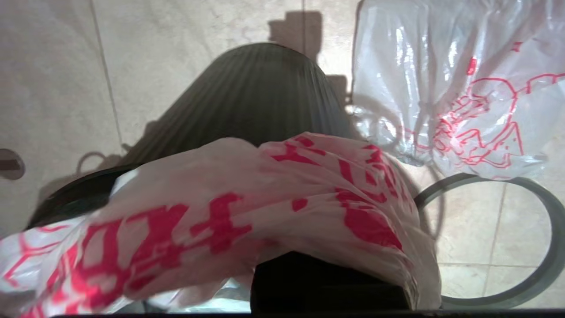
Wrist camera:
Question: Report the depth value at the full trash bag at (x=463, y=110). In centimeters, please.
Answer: 27.5 centimeters

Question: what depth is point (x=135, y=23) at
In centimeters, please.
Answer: 39.1 centimeters

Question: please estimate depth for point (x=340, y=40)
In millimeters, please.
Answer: 380 millimeters

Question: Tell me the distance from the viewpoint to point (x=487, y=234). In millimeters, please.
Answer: 442 millimeters

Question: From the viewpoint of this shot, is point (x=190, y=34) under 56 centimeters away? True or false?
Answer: true

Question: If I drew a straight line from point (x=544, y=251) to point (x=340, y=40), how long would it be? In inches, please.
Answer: 17.8 inches

